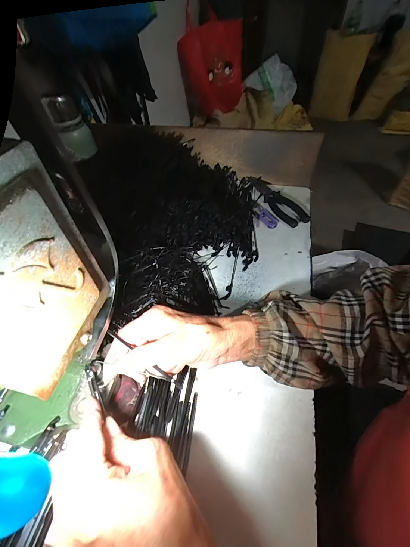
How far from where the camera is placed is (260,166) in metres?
0.595

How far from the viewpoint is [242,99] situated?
142.1 cm

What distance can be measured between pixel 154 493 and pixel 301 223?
44.8 cm

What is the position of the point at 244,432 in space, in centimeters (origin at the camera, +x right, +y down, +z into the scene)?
(4.1, 16.6, 26.3)

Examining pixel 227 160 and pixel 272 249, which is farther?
pixel 227 160

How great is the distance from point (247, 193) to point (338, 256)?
0.404 metres

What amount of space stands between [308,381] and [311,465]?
75mm

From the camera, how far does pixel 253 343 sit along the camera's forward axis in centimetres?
25.8

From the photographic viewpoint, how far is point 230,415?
27.4cm

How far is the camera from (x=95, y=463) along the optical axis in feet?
0.564

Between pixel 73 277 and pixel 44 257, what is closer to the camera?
pixel 44 257

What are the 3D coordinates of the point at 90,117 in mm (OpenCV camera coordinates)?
(-299, -408, 658)

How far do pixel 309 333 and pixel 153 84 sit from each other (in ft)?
4.692

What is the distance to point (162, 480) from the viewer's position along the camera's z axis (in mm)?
165

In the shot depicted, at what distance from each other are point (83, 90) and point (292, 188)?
22.41 inches

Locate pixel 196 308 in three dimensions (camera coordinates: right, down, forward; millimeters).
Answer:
(-13, 51, 365)

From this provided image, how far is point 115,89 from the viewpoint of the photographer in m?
0.710

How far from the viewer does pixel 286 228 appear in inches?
18.52

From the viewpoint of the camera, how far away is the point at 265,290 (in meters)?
0.379

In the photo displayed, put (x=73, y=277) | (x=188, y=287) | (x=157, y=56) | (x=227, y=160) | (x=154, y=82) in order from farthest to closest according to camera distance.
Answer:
(x=154, y=82)
(x=157, y=56)
(x=227, y=160)
(x=188, y=287)
(x=73, y=277)

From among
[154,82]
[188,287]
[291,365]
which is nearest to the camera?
[291,365]

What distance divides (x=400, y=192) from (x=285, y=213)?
171.5cm

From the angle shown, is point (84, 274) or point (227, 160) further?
point (227, 160)
